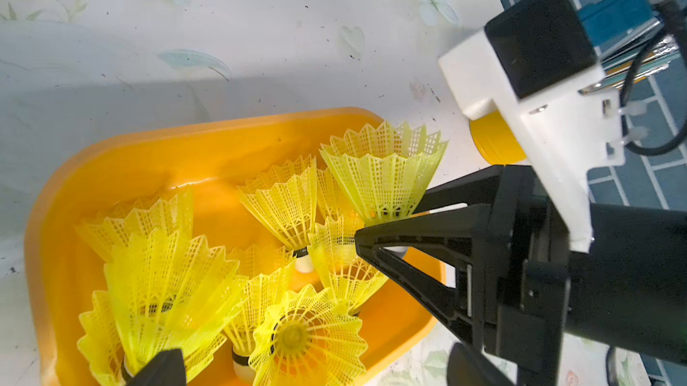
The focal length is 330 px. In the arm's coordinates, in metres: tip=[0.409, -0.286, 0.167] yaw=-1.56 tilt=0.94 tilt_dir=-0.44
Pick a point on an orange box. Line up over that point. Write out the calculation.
Orange box: at (207, 156)
Where the gripper would land: (225, 327)
Error right in the image ≈ -0.014 m
Error up in the image ≈ 0.094 m
Image right, in the arm's axes = (cos(yaw), sin(yaw)) = (cos(-1.56), sin(-1.56)) = (0.011, -1.000)
Image up, in the arm's axes = (-sin(yaw), cos(yaw)) = (1.000, 0.011)
Move = error right × image right + error up × image up = -0.014 × (0.011, -1.000) + 0.094 × (1.000, 0.011) = (0.094, 0.015) m
Target = tip + move = (0.409, -0.286) + (0.094, 0.015) = (0.503, -0.271) m
Length of the move = √(0.094² + 0.015²) = 0.095 m
Already lined up (within 0.02 m)? 0.095 ≥ 0.02, so no
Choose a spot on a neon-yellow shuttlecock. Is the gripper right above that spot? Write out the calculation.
Neon-yellow shuttlecock: at (304, 360)
Where the gripper would land: (225, 327)
Error right in the image ≈ 0.056 m
Error up in the image ≈ -0.022 m
Image right, in the arm's axes = (cos(yaw), sin(yaw)) = (cos(-1.56), sin(-1.56)) = (0.011, -1.000)
Image up, in the arm's axes = (-sin(yaw), cos(yaw)) = (1.000, 0.011)
Move = error right × image right + error up × image up = 0.056 × (0.011, -1.000) + (-0.022) × (1.000, 0.011) = (-0.021, -0.056) m
Target = tip + move = (0.409, -0.286) + (-0.021, -0.056) = (0.388, -0.342) m
Length of the move = √((-0.021)² + (-0.056)²) = 0.060 m
Lined up (within 0.02 m)? 0.060 ≥ 0.02, so no
